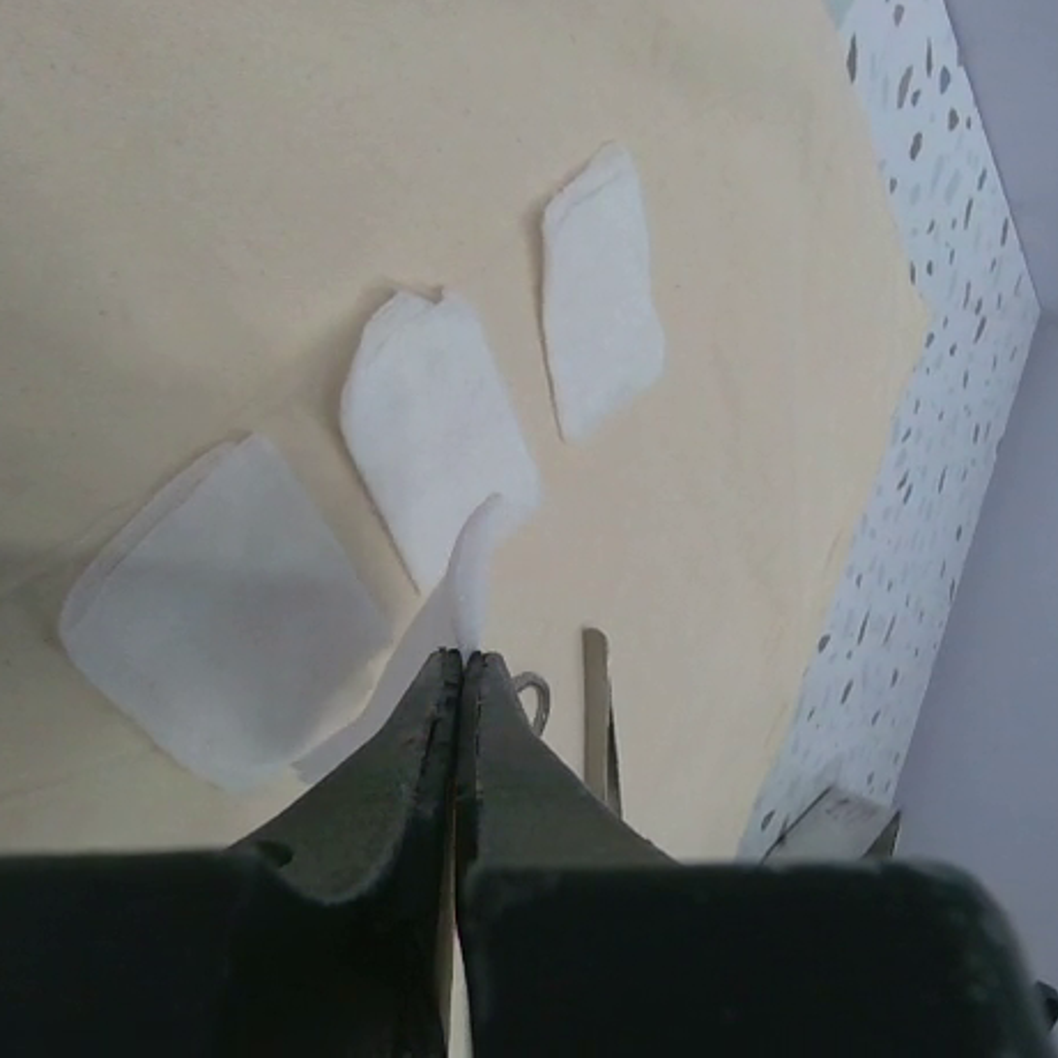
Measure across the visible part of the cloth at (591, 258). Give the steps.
Physical size ≈ 6.8 cm
Edge pixels: (579, 176), (615, 410)
Size in pixels = √((615 - 579)² + (410 - 176)²) = 237 px
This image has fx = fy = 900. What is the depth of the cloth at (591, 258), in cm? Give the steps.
Depth = focal length · physical size / size in pixels = 900 · 6.8 / 237 = 25.8 cm
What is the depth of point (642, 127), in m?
0.242
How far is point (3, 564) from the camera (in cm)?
13.8
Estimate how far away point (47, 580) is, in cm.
14.4
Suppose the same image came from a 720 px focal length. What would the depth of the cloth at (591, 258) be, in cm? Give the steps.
Depth = focal length · physical size / size in pixels = 720 · 6.8 / 237 = 20.7 cm
